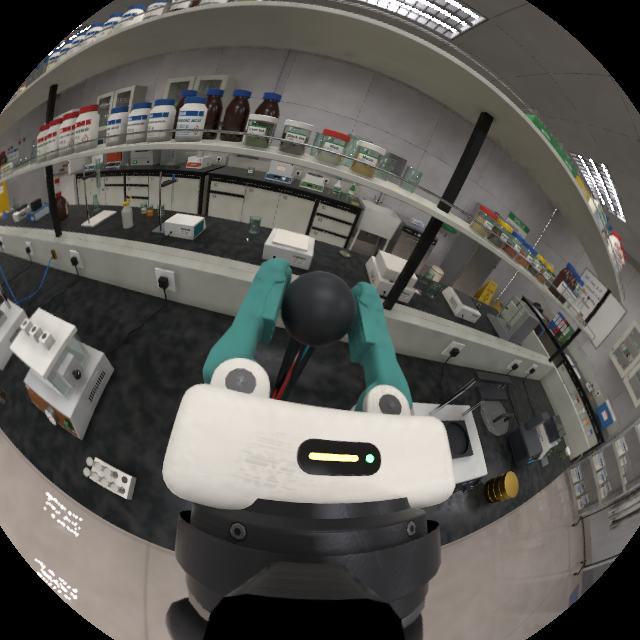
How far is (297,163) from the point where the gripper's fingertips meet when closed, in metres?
0.385

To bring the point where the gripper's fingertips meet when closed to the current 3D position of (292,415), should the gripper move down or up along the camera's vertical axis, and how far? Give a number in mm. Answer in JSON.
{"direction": "down", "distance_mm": 38}

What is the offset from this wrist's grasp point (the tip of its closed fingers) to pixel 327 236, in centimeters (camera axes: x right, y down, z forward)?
(10.1, -109.5, 279.5)

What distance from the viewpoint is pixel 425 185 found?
9.582ft

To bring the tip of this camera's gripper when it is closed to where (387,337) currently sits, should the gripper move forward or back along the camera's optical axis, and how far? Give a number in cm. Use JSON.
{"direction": "back", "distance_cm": 2.1}

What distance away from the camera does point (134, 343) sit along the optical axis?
563 mm

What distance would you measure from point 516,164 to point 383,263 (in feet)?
13.546

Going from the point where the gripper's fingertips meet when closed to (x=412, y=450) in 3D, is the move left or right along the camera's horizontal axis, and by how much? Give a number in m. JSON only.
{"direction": "right", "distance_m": 0.024}

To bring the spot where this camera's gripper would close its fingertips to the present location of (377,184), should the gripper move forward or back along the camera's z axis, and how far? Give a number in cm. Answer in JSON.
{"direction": "forward", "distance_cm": 27.7}

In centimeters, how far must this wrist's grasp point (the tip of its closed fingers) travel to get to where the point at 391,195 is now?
40.6

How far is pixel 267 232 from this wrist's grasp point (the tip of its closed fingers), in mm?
1362

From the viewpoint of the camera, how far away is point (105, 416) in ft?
1.248

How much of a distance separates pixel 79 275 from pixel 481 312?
8.585 ft

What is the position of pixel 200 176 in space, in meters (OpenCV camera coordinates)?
(-1.553, -1.865, 2.290)

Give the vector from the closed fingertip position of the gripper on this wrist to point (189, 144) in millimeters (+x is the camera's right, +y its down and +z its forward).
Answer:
(-272, -350, 202)

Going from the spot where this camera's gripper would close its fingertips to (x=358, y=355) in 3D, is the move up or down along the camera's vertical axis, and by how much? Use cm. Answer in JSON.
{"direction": "down", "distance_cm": 3.3}

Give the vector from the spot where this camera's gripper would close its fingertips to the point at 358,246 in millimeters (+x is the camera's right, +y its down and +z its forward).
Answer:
(659, -1241, 3629)

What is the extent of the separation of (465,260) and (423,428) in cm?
405.1

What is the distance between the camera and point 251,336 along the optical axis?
78mm

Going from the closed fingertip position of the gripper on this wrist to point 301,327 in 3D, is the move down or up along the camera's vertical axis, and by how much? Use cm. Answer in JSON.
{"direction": "down", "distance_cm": 2.0}
